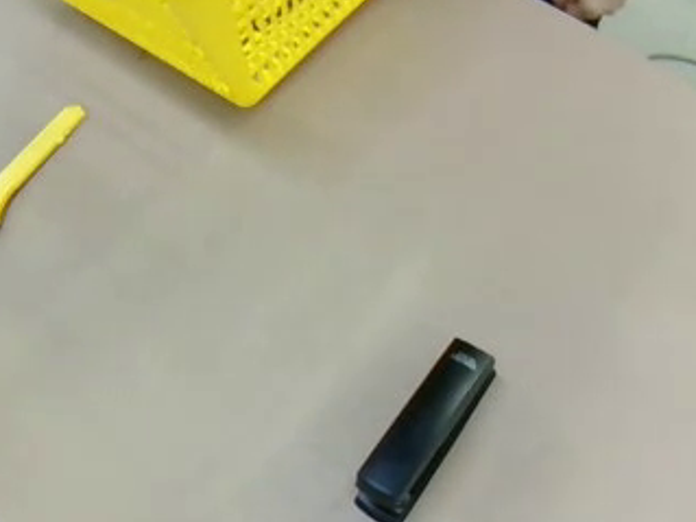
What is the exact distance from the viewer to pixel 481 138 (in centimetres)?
57.6

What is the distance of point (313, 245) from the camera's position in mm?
578

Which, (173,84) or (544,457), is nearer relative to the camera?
(544,457)

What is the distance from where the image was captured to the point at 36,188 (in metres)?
0.682

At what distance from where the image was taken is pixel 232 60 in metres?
0.565

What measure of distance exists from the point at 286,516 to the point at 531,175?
0.286 meters

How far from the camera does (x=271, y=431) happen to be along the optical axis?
20.69 inches

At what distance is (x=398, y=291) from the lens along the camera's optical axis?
0.545 meters

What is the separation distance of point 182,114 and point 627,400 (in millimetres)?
427

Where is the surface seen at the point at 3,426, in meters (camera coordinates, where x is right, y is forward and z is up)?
(-0.274, 0.585, -0.132)

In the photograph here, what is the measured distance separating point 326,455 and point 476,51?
1.077ft

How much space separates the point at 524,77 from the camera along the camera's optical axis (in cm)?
58.9

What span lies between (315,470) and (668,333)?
24.5 centimetres

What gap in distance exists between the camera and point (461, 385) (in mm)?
459

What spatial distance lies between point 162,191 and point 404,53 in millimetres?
226

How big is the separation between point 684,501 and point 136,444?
0.374 metres

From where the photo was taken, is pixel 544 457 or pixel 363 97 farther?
pixel 363 97

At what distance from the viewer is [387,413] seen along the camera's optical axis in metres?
0.510

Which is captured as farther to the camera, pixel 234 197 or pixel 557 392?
pixel 234 197

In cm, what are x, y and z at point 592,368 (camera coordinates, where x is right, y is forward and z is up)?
(15.6, 48.6, -6.4)

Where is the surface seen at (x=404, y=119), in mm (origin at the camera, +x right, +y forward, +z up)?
(45, 601, 108)
